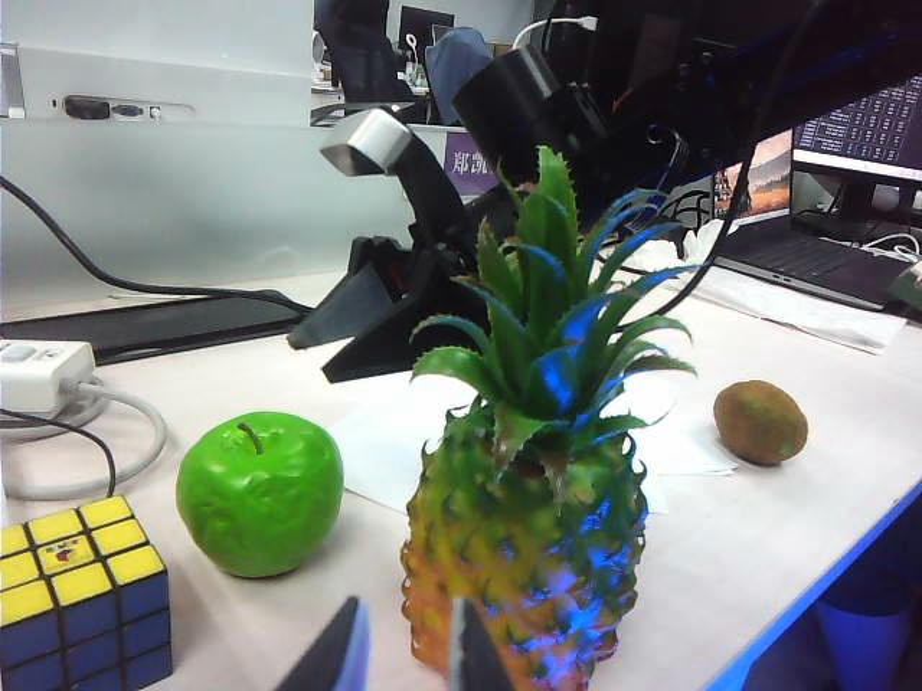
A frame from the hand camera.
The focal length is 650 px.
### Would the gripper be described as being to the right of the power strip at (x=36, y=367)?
Yep.

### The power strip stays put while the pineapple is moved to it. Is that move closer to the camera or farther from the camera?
farther

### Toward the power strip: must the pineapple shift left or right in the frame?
left

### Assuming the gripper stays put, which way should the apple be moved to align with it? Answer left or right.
right

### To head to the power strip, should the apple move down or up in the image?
up

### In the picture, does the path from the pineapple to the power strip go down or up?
up

